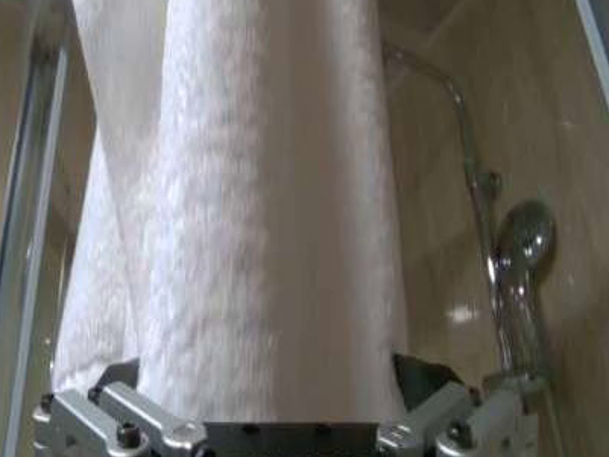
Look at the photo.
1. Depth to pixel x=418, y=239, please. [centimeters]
The depth of pixel x=418, y=239 is 112 centimeters.
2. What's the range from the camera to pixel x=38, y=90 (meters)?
The distance from the camera to pixel x=38, y=90 is 0.58 meters.
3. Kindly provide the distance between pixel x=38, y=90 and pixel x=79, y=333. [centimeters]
The straight-line distance between pixel x=38, y=90 and pixel x=79, y=333 is 42 centimeters.
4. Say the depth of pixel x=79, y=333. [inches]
The camera is separated from pixel x=79, y=333 by 10 inches.
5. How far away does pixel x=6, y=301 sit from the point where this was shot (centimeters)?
In camera coordinates, pixel x=6, y=301 has a depth of 48 centimeters.
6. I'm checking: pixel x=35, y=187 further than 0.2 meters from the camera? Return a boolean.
true
